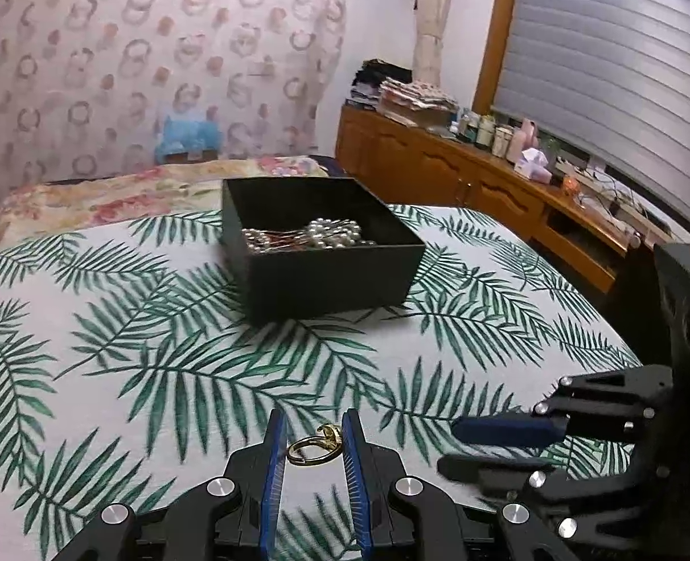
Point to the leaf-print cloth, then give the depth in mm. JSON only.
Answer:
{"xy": [134, 344], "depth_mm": 192}

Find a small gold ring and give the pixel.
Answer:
(313, 448)

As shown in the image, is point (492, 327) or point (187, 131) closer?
point (492, 327)

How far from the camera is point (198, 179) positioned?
3.914 feet

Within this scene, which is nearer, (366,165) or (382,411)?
(382,411)

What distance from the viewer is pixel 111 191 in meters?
1.042

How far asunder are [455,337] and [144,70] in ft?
6.749

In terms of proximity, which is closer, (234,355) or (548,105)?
(234,355)

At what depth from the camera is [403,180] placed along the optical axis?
1.822 meters

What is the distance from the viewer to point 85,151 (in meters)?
1.481

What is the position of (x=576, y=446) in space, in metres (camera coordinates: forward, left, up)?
(0.196, -0.175, -0.112)

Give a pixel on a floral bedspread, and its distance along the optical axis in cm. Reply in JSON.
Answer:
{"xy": [116, 196], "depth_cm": 101.4}

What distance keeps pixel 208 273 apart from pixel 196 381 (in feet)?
0.352

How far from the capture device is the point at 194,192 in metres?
1.107

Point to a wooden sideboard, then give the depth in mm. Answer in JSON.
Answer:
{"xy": [458, 173], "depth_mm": 1501}

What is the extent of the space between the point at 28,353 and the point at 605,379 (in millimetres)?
365

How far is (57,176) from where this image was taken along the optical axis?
1446 mm

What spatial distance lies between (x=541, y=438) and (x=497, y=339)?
140mm

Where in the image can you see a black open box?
(316,248)

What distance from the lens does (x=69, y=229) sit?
806 mm

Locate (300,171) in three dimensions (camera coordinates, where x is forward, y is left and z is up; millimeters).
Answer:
(1410, 178, 457)

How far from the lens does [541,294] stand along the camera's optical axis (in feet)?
1.181
